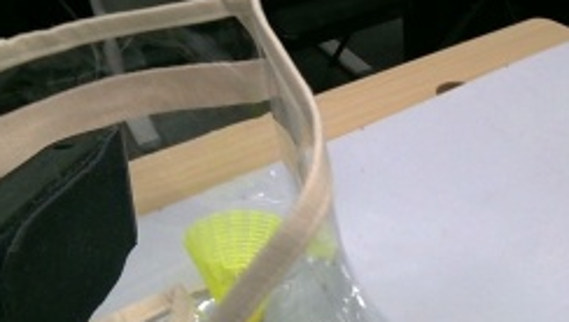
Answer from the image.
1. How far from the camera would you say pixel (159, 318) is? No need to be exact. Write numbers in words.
thirty-three centimetres
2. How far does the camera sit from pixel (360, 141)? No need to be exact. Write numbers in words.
forty-seven centimetres
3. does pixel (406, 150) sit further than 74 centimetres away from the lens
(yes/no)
no
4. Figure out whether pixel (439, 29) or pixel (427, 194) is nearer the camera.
pixel (427, 194)
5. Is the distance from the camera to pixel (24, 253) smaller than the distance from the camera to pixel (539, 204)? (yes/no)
yes
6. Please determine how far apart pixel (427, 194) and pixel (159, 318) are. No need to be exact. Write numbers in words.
twenty-two centimetres
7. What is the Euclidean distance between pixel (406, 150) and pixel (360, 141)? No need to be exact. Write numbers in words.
four centimetres
